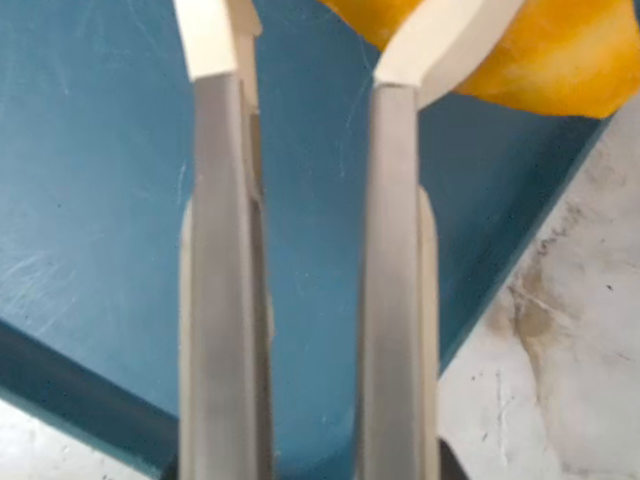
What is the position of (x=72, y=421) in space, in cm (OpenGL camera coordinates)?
(-6.0, -3.9, -16.3)

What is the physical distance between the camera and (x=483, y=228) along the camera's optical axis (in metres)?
0.186

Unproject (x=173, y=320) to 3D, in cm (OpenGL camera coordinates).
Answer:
(-3.9, -1.8, -17.3)

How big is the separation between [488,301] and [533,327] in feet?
0.105

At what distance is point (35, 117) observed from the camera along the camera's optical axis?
0.486 ft

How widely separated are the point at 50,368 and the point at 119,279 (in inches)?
1.05

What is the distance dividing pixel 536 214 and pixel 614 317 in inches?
2.21

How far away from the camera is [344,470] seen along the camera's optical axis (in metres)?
0.191

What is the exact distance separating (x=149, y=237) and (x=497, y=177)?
3.84 inches

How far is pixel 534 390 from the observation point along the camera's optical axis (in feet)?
0.697

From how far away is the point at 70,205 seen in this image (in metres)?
0.157

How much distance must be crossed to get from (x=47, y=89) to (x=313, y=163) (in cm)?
6.8

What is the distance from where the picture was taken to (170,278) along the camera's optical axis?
0.169m

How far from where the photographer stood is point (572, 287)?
8.08 inches

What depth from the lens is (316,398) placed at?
190 mm

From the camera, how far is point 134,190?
0.159 m

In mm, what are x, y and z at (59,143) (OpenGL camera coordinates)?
(-63, 22, -151)

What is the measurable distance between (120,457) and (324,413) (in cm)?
5.6
